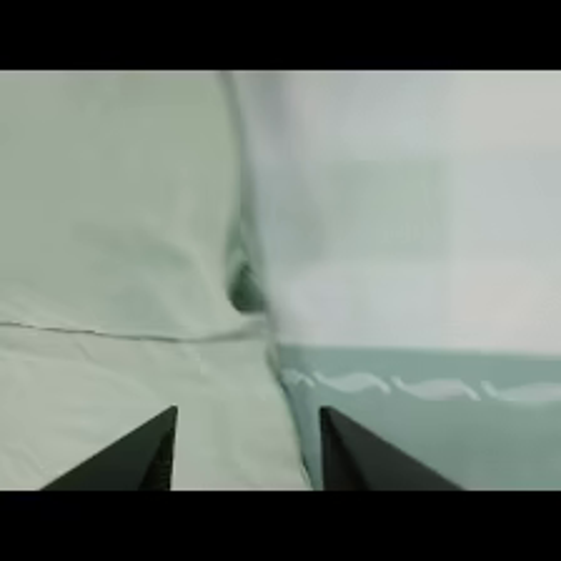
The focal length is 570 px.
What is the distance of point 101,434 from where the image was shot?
0.380m

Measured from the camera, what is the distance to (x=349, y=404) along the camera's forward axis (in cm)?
27.9

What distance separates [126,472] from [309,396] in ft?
0.529

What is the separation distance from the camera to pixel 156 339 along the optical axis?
318 mm

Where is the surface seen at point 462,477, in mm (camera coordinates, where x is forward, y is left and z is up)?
(271, -103, -78)

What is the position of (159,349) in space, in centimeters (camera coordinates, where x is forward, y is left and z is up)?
(32.0, 4.7, -2.1)

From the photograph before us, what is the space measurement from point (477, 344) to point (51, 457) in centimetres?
31.2

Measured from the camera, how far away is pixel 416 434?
0.272 meters

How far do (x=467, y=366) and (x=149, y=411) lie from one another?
189 mm

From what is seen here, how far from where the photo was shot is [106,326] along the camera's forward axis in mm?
333

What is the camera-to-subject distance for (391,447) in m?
0.160

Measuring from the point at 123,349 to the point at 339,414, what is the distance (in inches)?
6.96

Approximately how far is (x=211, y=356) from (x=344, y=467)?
148 millimetres

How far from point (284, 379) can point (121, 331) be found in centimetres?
10.1

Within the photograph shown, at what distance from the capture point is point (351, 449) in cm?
15.9

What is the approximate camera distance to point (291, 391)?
29.5 centimetres

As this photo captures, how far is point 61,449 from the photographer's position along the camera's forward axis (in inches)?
16.07

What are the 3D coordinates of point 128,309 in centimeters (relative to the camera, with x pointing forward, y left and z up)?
(31.8, 6.4, 0.1)
